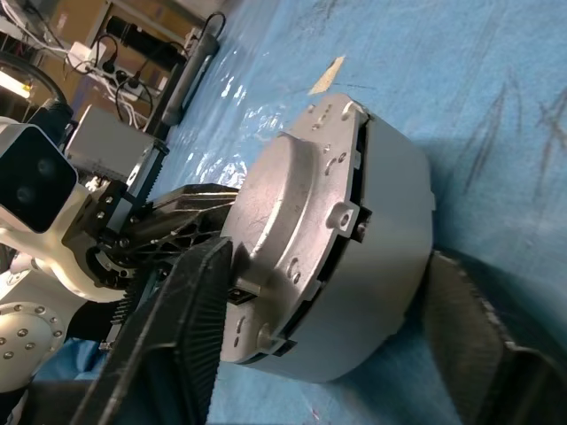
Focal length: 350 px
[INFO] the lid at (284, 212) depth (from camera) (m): 0.097
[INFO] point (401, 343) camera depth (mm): 102
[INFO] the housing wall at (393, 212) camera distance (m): 0.088
